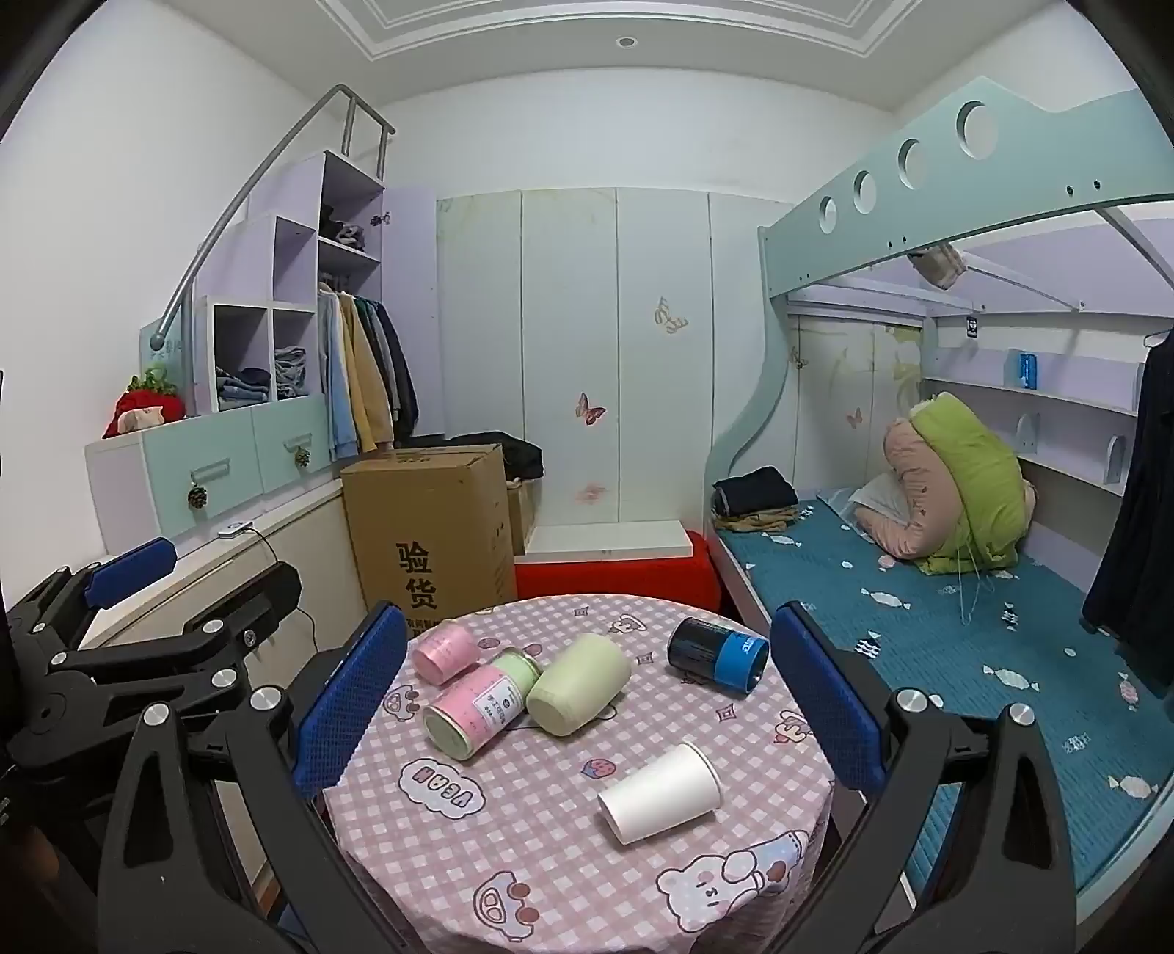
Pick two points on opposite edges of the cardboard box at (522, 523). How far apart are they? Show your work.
Real size ≈ 28.4 cm
Edges: (522, 481), (522, 554)
Size in pixels = 554 - 481 = 73 px
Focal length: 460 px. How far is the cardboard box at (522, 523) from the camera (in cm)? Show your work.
Depth = focal length · real size / size in pixels = 460 · 28.4 / 73 = 179.0 cm
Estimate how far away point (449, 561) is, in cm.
128.3
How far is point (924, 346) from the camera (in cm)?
170.9
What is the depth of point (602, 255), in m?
1.74
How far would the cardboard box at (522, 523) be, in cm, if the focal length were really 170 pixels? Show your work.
Depth = focal length · real size / size in pixels = 170 · 28.4 / 73 = 66.1 cm
